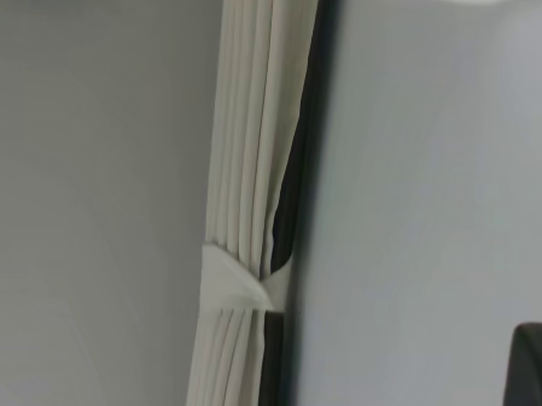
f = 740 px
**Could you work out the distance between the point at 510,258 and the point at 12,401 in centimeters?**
approx. 119.3 cm

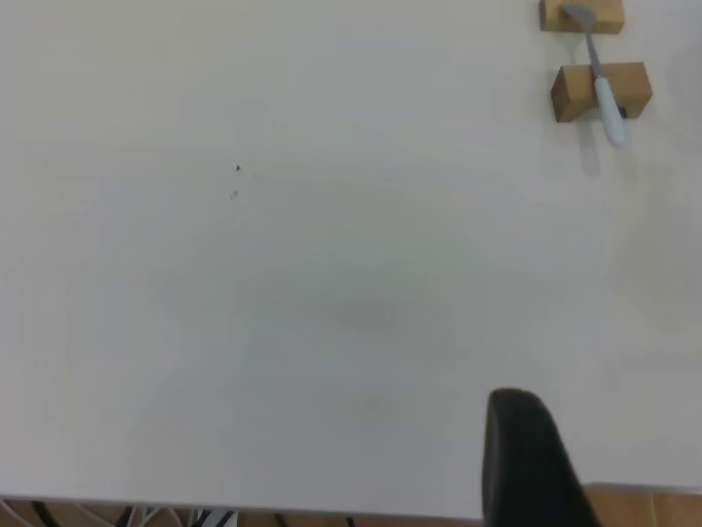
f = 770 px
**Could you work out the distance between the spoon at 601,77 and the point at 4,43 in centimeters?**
approx. 45.2 cm

